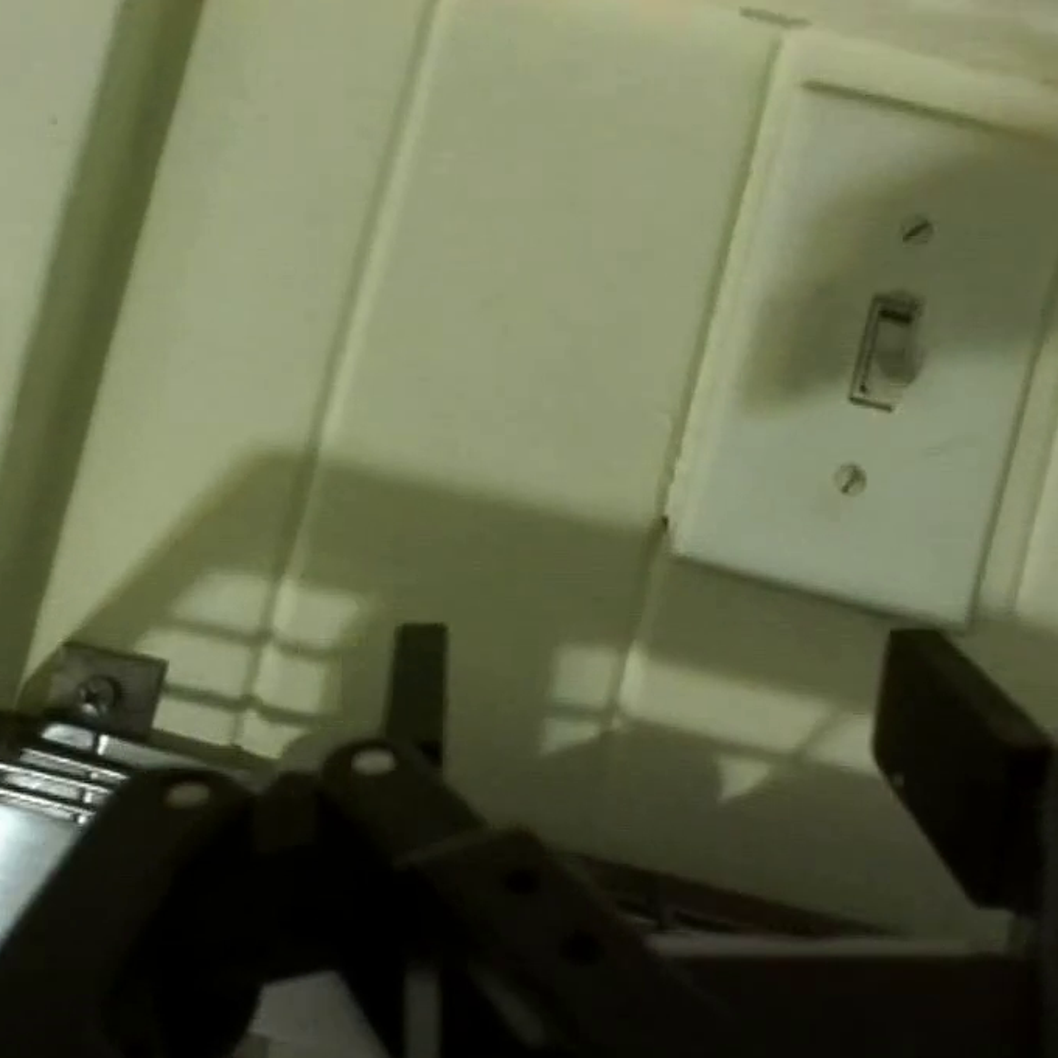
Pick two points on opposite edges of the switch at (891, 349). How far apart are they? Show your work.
Real size ≈ 2.7 cm
Edges: (879, 409), (902, 296)
Size in the image = sqrt((902 - 879)^2 + (409 - 296)^2) = 115 px
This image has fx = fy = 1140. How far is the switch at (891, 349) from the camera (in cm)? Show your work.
Distance = focal length * real size / size in the image = 1140 * 2.7 / 115 = 26.8 cm
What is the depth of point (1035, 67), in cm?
26.7
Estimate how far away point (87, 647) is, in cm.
26.7
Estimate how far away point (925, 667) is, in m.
0.152
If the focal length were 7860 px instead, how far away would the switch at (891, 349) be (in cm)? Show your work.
Distance = focal length * real size / size in the image = 7860 * 2.7 / 115 = 184.5 cm
